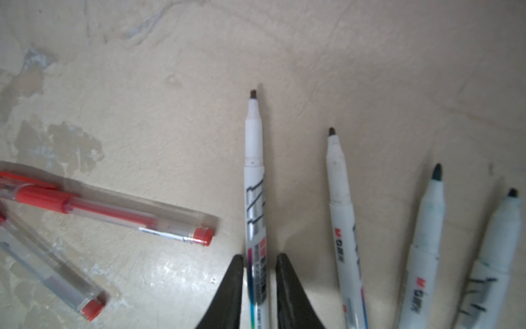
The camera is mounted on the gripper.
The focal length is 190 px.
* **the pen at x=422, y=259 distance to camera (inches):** 3.3
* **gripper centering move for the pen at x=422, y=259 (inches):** right: 2.9; up: 0.6
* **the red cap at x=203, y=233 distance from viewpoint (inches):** 3.8
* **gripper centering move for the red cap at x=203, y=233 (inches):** left: 1.2; up: 0.5
